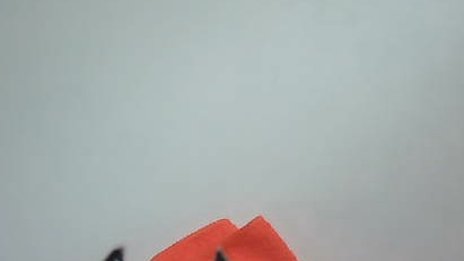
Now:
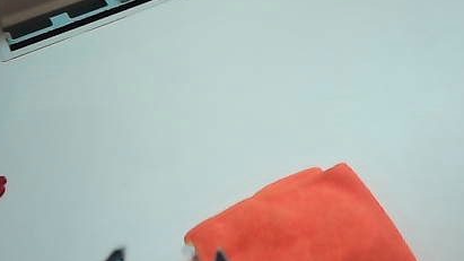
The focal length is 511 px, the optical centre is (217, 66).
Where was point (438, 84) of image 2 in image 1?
[363, 79]
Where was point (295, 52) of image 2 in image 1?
[187, 39]
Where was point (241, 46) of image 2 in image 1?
[115, 31]
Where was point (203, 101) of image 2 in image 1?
[65, 118]
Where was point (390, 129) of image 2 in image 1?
[311, 147]
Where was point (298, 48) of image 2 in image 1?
[191, 32]
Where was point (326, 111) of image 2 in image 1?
[231, 124]
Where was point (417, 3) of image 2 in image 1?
out of view
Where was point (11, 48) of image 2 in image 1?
out of view
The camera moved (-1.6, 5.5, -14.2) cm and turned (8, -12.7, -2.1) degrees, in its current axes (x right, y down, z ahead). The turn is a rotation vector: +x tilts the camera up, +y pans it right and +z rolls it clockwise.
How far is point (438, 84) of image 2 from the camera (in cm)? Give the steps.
In image 1: (363, 79)
Lens distortion: small
Corrected for the turn = (363, 79) rotated by (-8, 12.7, 2.1) degrees = (498, 164)
Parallax in y = 164 - 84 = 80 px
Pixels from centre = 164 - 66 = 98 px
Depth = (focal length × move down - pixels from centre × move ahead) / parallax = (511 × 5.5 - 98 × (-14.2)) / 80 = (2810.5 - (-1391.6)) / 80 = 4202.1 / 80 = 52.5 cm
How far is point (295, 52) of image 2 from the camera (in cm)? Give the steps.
In image 1: (187, 39)
Lens distortion: small
Corrected for the turn = (187, 39) rotated by (-8, 12.7, 2.1) degrees = (301, 112)
Parallax in y = 112 - 52 = 60 px
Pixels from centre = 112 - 66 = 46 px
Depth = (focal length × move down - pixels from centre × move ahead) / parallax = (511 × 5.5 - 46 × (-14.2)) / 60 = (2810.5 - (-653.2)) / 60 = 3463.7 / 60 = 57.7 cm
